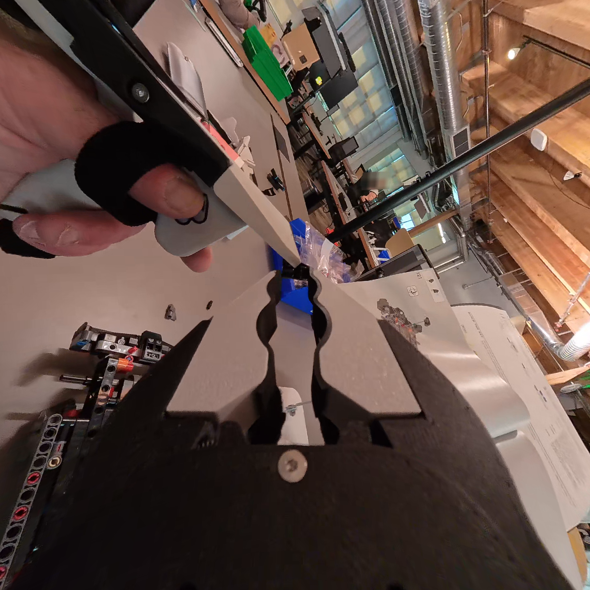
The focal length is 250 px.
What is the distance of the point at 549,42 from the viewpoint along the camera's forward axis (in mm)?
2984

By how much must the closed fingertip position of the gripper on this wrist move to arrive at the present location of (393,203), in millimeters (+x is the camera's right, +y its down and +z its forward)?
(407, -365, 875)

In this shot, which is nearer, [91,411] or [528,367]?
[91,411]

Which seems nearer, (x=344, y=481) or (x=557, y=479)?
(x=344, y=481)

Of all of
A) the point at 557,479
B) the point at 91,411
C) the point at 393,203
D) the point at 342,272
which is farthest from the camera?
the point at 393,203

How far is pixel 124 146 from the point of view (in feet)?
0.319

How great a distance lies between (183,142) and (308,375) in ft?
1.736

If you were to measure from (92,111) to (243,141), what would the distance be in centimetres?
76.2

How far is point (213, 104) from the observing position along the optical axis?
78.1cm

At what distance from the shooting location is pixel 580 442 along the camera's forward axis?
388 millimetres

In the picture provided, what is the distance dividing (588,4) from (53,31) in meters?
4.322

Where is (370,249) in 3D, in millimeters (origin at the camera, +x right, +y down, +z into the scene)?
(668, -401, 2190)

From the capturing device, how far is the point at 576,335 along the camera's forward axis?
12.865 feet

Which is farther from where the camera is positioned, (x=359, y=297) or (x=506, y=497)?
(x=359, y=297)

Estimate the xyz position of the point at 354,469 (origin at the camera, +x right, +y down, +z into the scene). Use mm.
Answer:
(12, 34, 49)

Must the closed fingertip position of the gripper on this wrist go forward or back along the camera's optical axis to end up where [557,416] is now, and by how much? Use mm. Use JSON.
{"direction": "forward", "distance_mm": 235}

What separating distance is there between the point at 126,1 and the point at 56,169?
0.829 meters

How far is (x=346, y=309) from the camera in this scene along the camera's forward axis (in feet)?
0.327

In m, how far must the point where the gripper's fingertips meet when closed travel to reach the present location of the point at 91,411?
0.192

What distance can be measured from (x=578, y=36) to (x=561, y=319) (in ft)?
15.023

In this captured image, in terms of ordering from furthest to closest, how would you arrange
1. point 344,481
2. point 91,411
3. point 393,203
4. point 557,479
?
point 393,203
point 557,479
point 91,411
point 344,481

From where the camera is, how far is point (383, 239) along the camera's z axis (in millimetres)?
2408

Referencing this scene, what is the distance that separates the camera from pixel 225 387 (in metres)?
0.069

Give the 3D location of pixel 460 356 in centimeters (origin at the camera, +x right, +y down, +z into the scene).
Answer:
(23.2, 8.6, 34.7)

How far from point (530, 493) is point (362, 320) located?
0.358 metres

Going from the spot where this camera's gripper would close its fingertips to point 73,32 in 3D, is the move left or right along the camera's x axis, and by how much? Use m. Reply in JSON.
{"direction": "left", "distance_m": 0.074}

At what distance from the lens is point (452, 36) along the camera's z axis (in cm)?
362.5
